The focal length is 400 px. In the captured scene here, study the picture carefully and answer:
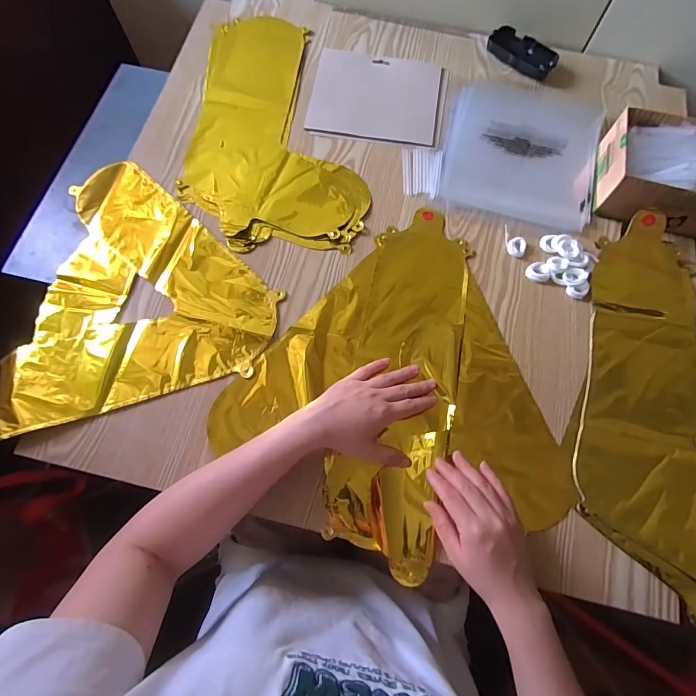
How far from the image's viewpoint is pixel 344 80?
643 mm

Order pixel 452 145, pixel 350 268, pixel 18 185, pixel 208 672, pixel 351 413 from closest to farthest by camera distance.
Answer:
pixel 208 672
pixel 351 413
pixel 350 268
pixel 452 145
pixel 18 185

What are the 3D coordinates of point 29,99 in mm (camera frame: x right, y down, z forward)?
(-776, -604, 983)

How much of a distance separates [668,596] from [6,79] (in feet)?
4.883

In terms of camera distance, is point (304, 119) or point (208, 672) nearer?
point (208, 672)

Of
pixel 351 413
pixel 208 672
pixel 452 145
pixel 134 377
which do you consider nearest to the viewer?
pixel 208 672

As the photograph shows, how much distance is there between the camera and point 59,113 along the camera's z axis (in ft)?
3.513

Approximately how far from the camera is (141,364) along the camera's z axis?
485 mm

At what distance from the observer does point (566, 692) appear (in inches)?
13.61

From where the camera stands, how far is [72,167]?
0.601m

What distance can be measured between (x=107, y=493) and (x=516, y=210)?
3.198 ft

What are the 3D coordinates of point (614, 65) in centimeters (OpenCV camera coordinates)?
(45.0, -47.6, 68.1)

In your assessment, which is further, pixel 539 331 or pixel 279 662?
pixel 539 331

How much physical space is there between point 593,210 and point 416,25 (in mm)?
450

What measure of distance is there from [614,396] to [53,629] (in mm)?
568

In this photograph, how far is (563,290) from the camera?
0.528 metres

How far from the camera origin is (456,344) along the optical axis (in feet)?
1.638

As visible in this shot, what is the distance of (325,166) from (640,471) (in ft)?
1.832

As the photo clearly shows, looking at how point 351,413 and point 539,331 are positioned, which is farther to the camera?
point 539,331

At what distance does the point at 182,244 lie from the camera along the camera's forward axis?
54.1cm

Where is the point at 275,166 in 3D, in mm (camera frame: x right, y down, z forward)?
(-106, -264, 587)

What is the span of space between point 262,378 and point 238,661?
0.274 meters

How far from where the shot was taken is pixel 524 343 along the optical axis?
1.649 ft
